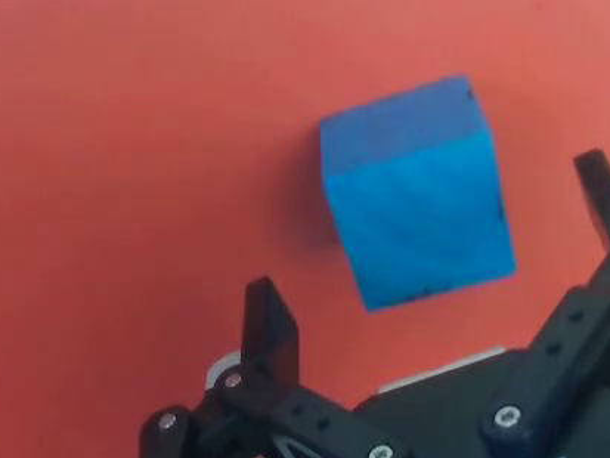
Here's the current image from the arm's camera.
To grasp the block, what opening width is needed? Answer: I'd say 0.046 m.
